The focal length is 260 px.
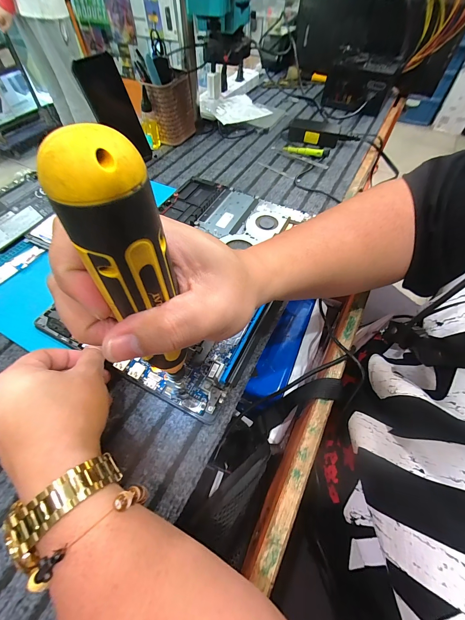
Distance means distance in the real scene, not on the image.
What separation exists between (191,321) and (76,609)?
165mm

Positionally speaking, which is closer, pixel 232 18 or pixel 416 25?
pixel 232 18

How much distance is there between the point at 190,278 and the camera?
14.9 cm

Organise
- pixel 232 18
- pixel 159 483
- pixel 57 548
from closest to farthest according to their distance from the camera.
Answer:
pixel 57 548 → pixel 159 483 → pixel 232 18

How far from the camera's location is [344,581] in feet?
0.98

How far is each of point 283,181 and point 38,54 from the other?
2415 millimetres

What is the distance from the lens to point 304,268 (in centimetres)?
21.9

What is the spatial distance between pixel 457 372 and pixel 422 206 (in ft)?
0.52

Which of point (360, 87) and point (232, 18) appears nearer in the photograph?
point (232, 18)

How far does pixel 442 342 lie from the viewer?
23.1 cm

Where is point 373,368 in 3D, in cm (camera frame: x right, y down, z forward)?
(16.0, 6.6, 29.8)

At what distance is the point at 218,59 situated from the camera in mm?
519

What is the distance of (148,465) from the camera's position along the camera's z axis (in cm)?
24.7

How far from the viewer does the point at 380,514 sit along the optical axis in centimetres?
20.3

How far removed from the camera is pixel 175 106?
0.54 metres

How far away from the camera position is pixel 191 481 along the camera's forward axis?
24.1 cm

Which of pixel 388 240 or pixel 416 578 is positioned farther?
pixel 388 240

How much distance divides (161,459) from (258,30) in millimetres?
2186

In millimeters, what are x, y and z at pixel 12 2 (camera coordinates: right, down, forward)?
(-1277, -1783, 1531)

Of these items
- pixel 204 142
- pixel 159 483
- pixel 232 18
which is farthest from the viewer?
pixel 204 142

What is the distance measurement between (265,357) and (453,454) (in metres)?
0.22

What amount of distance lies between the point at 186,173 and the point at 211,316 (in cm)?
47.5

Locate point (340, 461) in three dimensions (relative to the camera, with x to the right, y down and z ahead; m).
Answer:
(0.125, 0.175, 0.304)
